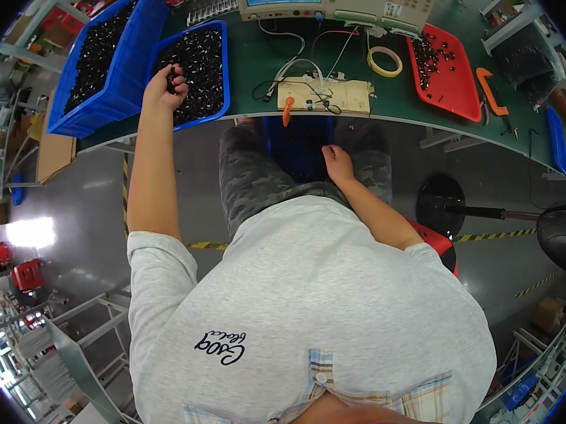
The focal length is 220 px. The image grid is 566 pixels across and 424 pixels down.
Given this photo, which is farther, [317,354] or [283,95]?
[283,95]

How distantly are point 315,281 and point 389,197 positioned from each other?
1.478ft

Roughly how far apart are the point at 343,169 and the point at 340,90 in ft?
0.691

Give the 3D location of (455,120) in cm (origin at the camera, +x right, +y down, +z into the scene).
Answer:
(50.6, -27.1, 44.4)

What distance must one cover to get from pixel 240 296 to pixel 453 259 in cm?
81.9

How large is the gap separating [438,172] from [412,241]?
1097 millimetres

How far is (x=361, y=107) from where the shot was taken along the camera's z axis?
1.337 feet

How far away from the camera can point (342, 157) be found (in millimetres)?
572

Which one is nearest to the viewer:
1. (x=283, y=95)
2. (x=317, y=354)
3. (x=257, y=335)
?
(x=317, y=354)

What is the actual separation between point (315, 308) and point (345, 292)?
1.78 inches

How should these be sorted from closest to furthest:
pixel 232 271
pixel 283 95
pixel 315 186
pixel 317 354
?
1. pixel 317 354
2. pixel 232 271
3. pixel 283 95
4. pixel 315 186

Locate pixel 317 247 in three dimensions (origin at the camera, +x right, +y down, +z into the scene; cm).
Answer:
(5.6, 5.8, 35.0)

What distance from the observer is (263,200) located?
565 millimetres

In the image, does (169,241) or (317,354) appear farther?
(169,241)

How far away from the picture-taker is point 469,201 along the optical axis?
1.073m

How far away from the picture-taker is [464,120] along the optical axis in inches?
16.99

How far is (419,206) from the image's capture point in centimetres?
120.6

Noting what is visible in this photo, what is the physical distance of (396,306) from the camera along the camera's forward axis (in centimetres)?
21.3

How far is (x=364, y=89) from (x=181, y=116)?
0.420 m

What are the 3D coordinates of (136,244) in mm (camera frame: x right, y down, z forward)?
(-229, 50, 280)

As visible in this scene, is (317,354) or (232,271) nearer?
(317,354)

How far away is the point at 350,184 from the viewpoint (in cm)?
51.5

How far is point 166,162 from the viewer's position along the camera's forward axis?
323mm
